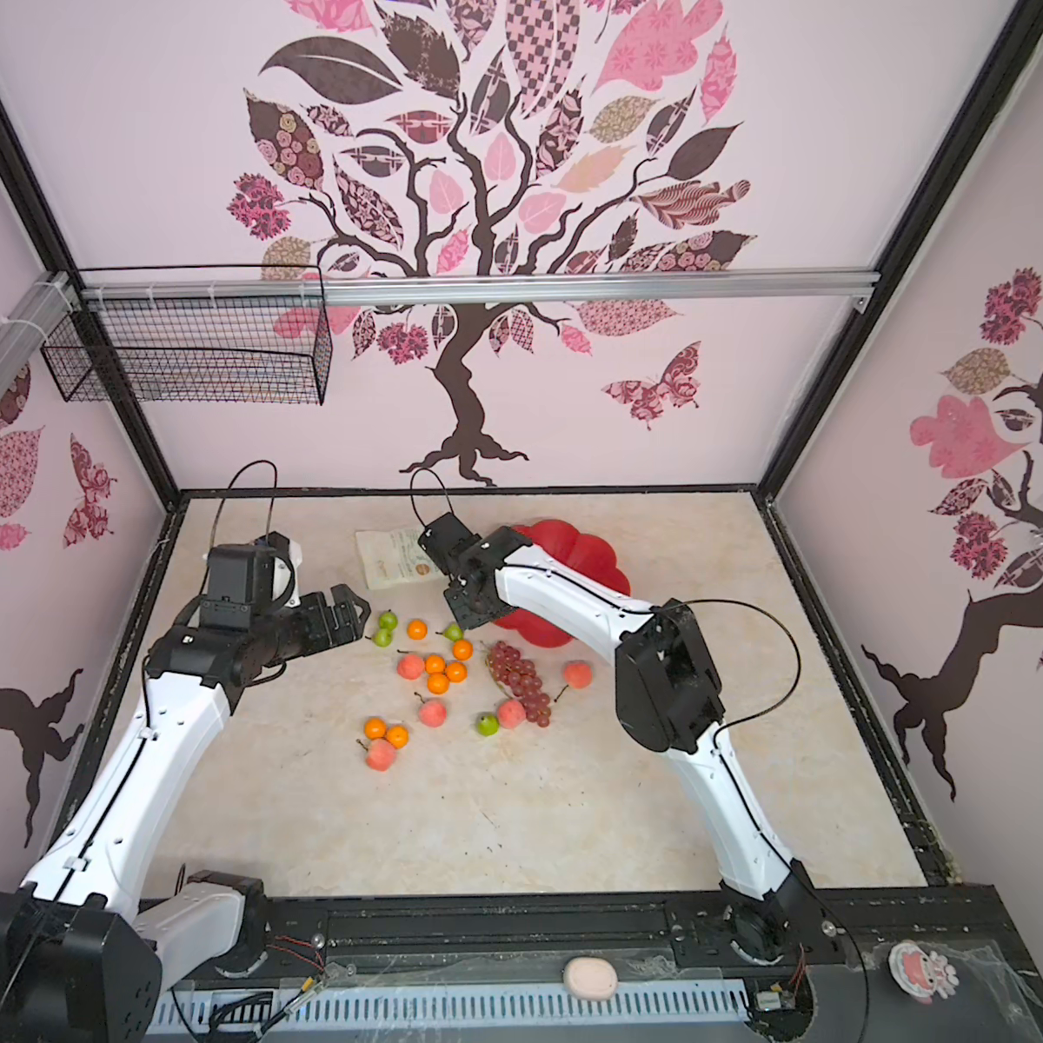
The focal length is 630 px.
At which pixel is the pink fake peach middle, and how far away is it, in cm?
(432, 713), 90.6 cm
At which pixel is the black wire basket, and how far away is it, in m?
(100, 359), 0.975 m
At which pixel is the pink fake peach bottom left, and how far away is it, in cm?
(381, 755), 86.7 cm
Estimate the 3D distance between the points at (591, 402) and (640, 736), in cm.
69.3
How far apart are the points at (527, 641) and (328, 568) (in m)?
0.378
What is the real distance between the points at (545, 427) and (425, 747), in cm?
62.4
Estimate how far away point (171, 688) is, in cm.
51.7
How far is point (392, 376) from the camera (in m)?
1.081
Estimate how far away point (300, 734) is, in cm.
92.4
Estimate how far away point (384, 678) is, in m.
0.982
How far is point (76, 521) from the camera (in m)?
0.970
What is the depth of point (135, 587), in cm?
114.5
